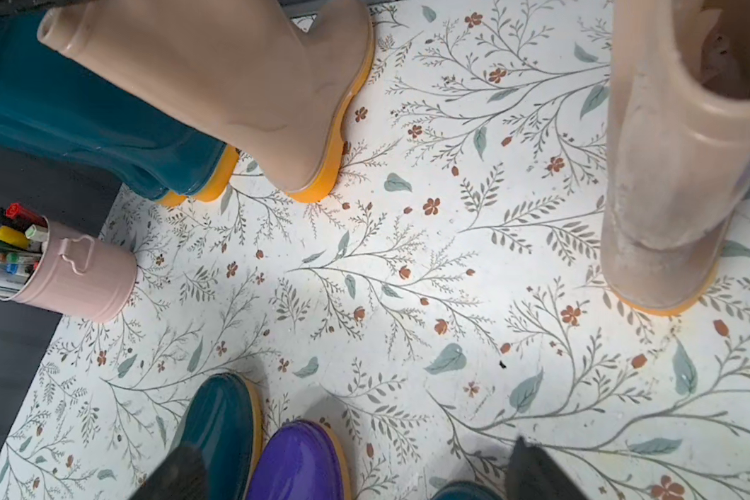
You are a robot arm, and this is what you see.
Is the dark teal rain boot near <18, 77> located at a straight-line distance of at most 90 cm from the gripper's fingertips?
A) Yes
B) No

A)

For a robot that picked up the beige boot near <182, 30>, which way would it carry it to reach the dark teal rain boot near <18, 77>, left or right in the frame?
A) right
B) left

B)

If the gripper were moved 10 cm forward, would its fingertips stop short of the beige boot near <182, 30>?
A) No
B) Yes

B)

